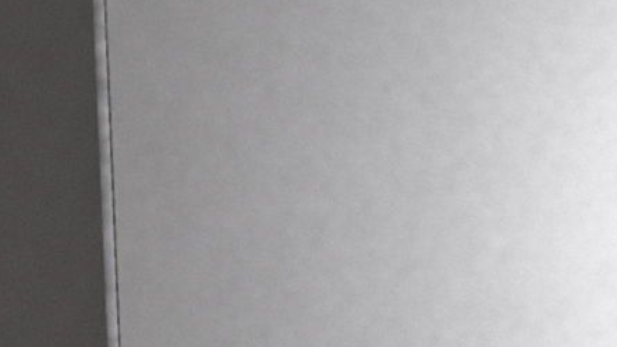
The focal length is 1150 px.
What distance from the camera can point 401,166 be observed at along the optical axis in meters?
0.32

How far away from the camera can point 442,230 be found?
326 millimetres

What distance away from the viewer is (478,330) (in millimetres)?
334

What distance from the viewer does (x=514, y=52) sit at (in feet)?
1.06

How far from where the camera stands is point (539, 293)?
1.102 ft

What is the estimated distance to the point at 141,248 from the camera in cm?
30.8

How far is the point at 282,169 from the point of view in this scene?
12.34 inches
